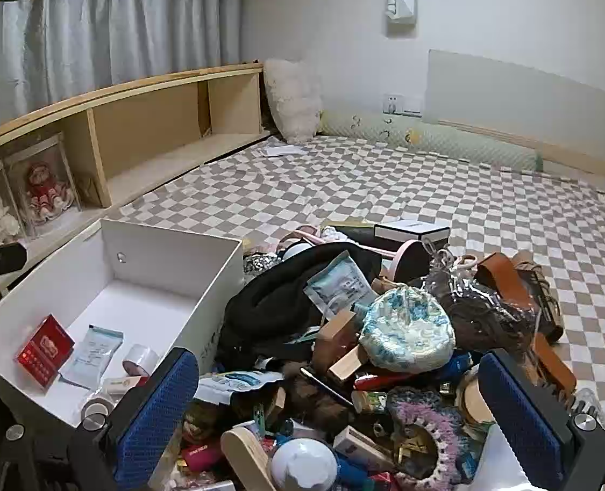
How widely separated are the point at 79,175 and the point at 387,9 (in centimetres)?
113.6

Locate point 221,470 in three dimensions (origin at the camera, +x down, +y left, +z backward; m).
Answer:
(0.199, 0.079, -0.241)

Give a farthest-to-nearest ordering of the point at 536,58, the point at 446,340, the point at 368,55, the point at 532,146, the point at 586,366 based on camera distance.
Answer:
the point at 368,55
the point at 532,146
the point at 536,58
the point at 586,366
the point at 446,340

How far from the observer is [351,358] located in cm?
29.3

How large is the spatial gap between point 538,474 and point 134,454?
0.335 feet

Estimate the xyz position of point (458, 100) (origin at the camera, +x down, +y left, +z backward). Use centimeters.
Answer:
(-58.0, -59.9, -111.3)

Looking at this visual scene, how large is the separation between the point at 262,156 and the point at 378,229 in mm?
616

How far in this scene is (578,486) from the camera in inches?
1.37

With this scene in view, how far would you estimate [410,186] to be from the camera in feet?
2.85

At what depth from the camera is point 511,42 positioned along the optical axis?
35.29 inches

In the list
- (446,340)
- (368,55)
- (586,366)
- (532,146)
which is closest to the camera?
(446,340)

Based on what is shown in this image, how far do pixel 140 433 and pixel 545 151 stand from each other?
1446 millimetres

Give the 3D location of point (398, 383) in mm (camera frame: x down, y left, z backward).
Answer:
(127, -86, -276)

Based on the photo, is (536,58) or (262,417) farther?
(536,58)

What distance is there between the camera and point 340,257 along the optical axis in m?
0.37

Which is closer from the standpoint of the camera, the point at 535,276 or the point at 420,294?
the point at 420,294

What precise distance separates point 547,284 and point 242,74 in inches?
45.54

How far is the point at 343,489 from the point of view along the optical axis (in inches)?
8.25

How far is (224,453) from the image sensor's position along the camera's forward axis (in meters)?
0.23

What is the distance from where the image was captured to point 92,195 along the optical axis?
2.279 feet

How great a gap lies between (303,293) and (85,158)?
0.64m

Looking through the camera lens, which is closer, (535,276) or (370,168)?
(535,276)

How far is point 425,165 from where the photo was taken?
1014mm
